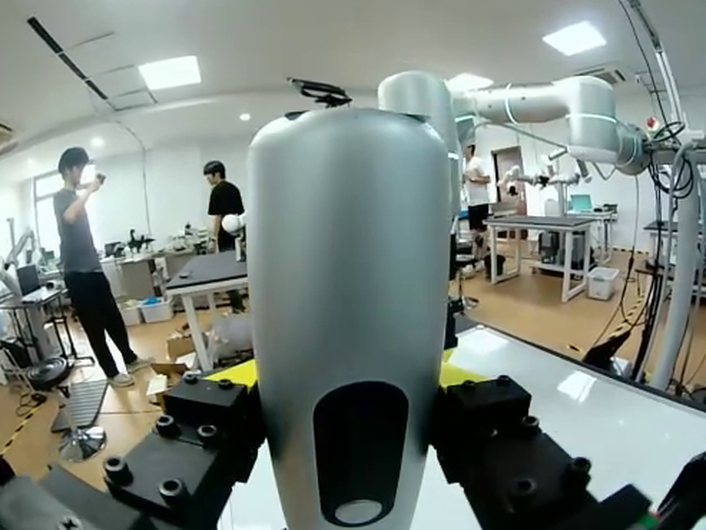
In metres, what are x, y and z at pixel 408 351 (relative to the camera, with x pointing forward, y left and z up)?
(0.075, -0.014, -0.023)

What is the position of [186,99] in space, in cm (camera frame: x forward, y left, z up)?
(282.9, 199.3, 195.8)

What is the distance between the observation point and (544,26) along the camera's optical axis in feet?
5.52

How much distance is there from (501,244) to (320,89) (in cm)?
480.5

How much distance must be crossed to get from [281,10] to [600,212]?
4.40m

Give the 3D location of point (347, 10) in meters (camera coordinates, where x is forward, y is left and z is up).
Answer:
(1.757, 0.041, 1.989)

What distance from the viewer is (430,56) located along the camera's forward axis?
2.66 m

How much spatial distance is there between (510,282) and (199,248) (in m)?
3.85

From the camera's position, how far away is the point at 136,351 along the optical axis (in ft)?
7.22

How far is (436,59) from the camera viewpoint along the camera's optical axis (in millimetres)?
2730

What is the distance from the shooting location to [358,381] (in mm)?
72

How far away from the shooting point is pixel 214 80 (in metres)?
2.62

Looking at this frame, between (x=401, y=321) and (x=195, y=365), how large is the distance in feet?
5.94

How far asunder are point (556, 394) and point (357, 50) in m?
3.18

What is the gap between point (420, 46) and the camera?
7.968 ft

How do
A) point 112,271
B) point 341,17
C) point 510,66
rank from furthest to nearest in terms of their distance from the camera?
1. point 112,271
2. point 510,66
3. point 341,17

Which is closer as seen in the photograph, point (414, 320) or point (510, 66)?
point (414, 320)

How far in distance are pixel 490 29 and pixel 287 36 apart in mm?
1873

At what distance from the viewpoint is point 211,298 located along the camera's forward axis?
8.091ft

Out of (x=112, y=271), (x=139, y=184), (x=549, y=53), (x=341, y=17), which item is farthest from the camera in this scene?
(x=139, y=184)

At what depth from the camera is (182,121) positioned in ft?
11.11

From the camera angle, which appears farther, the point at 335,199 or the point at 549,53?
the point at 549,53

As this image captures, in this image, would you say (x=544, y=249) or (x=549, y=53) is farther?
(x=544, y=249)
